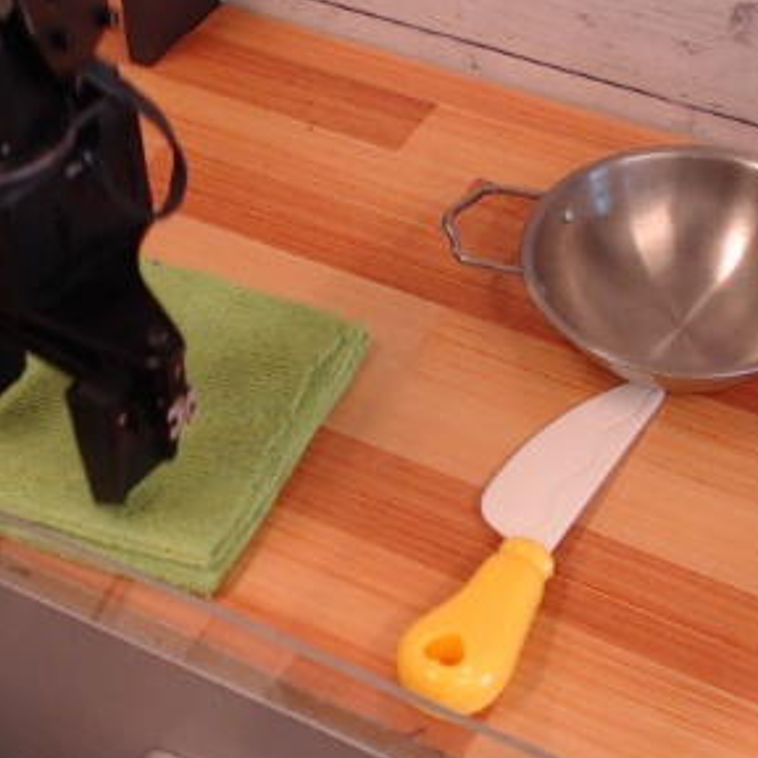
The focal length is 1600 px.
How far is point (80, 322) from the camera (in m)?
0.389
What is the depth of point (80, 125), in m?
0.378
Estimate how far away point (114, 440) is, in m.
0.402
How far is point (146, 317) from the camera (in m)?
0.391
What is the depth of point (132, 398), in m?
0.399
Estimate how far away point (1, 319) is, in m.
0.417
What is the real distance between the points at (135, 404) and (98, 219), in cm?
4.7
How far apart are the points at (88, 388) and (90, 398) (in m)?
0.003
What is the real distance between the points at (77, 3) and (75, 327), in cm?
7.8
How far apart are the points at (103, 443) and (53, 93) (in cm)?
8.9
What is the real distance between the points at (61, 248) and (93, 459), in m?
0.058
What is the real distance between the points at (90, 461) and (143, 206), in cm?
6.8
